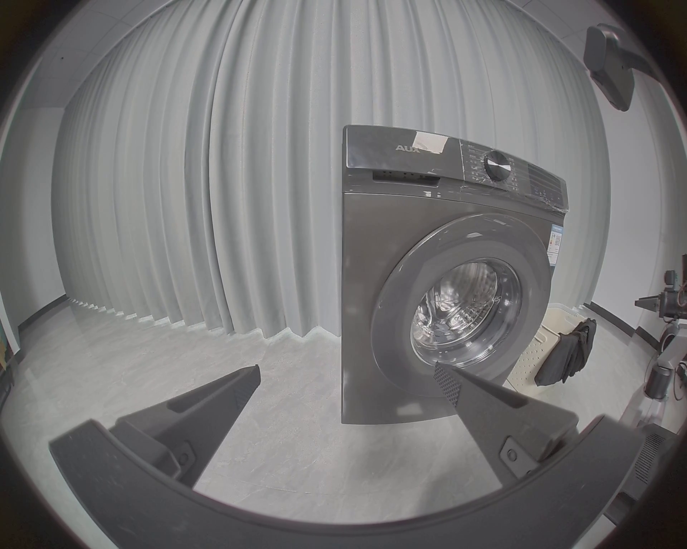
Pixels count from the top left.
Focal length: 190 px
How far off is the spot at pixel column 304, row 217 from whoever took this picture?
840 millimeters
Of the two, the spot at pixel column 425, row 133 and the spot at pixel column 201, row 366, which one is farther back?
the spot at pixel column 201, row 366
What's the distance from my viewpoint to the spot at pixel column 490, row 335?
425 millimeters
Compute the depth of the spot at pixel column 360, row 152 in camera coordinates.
275 millimeters
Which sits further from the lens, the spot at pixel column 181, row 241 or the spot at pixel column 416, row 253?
the spot at pixel column 181, row 241
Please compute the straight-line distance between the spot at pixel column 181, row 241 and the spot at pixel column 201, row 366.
678 millimeters
